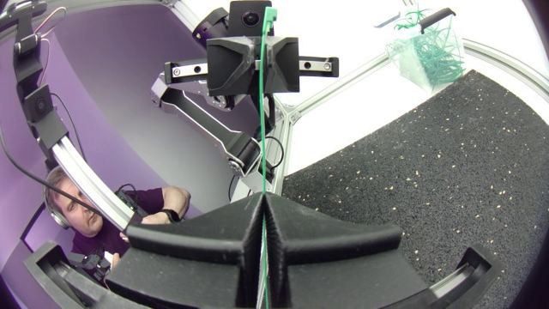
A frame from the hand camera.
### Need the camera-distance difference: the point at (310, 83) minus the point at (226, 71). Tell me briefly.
Roughly 58.8 centimeters farther from the camera.

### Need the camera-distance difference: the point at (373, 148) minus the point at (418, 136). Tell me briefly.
Roughly 7.0 centimeters farther from the camera.

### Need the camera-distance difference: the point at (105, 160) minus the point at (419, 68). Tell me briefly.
Roughly 62.0 centimeters farther from the camera.

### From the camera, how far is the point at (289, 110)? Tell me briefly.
78.4 centimeters, roughly.

